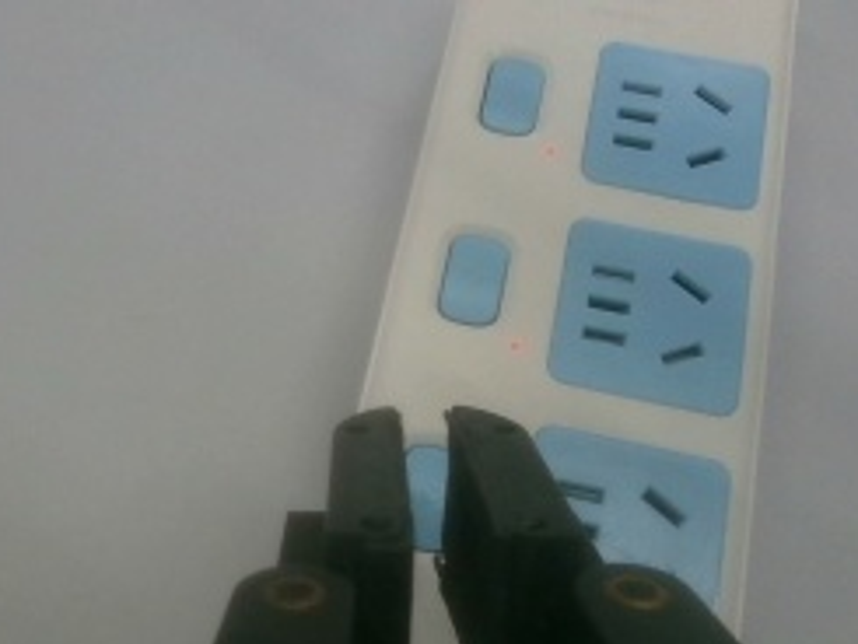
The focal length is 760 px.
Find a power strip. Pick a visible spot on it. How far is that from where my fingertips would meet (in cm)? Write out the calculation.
Where the fingertips would meet: at (416, 464), depth ≈ 11.2 cm
Power strip: at (583, 281), depth ≈ 14.4 cm
Ahead = object depth - fingertip depth = 14.4 - 11.2 = 3.2 cm
Right of the fingertips ≈ 3.4 cm
Down from the fingertips ≈ -3.3 cm
Straight-line distance = √(ahead² + right² + down²) = √(3.2² + 3.4² + (-3.3)²) = 5.7 cm
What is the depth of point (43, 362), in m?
0.17
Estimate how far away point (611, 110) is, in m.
0.15
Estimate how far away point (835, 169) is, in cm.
18.3
